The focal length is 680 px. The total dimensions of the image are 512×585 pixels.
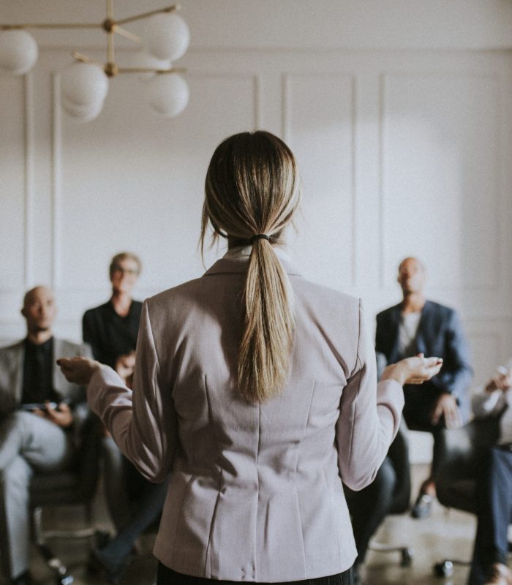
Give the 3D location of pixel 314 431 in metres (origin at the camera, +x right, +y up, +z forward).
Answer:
(0.10, -0.23, 1.13)

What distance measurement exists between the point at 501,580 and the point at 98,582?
1.74 meters

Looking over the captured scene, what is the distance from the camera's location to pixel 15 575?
9.55 feet

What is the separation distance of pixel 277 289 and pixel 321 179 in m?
4.56

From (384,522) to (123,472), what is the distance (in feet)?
5.31

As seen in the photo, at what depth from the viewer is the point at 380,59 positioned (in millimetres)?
5523

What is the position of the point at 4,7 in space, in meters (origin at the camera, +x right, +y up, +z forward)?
(-1.96, 2.22, 5.30)

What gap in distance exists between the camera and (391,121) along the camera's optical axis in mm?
5555

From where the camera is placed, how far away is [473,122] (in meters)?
5.61

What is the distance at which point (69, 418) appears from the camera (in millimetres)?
3365

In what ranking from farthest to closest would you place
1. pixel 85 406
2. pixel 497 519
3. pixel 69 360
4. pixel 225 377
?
pixel 85 406, pixel 497 519, pixel 69 360, pixel 225 377

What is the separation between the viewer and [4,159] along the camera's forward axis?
538 cm

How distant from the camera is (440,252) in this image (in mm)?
5602

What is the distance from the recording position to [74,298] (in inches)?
213

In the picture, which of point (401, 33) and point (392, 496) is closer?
point (392, 496)

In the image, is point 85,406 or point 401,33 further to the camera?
point 401,33

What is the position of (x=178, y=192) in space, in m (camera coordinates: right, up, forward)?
(-0.63, 0.80, 5.48)

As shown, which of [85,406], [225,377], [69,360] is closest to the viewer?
[225,377]

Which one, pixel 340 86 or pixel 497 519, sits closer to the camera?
pixel 497 519

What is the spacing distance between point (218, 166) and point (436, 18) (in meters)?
5.05

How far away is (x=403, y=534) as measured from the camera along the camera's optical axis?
3.76 metres

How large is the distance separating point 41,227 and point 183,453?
4614 millimetres

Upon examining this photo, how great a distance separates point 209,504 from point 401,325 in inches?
128
